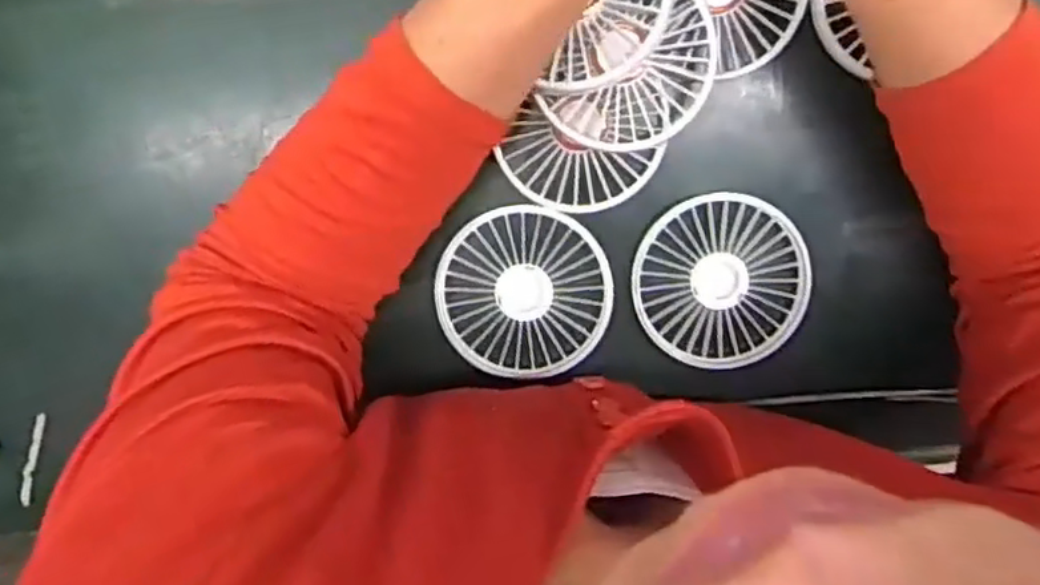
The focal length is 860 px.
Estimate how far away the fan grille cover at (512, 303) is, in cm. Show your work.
Edge pixels: (433, 291), (613, 291)
Actual span ≈ 9.3 cm
Apparent span = 613 − 433 = 180 px
Distance = focal length × actual span ÷ apparent span = 860 × 9.3 ÷ 180 = 44.4 cm
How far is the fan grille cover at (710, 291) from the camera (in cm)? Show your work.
Edge pixels: (631, 280), (812, 280)
Actual span ≈ 9.3 cm
Apparent span = 812 − 631 = 181 px
Distance = focal length × actual span ÷ apparent span = 860 × 9.3 ÷ 181 = 44.2 cm
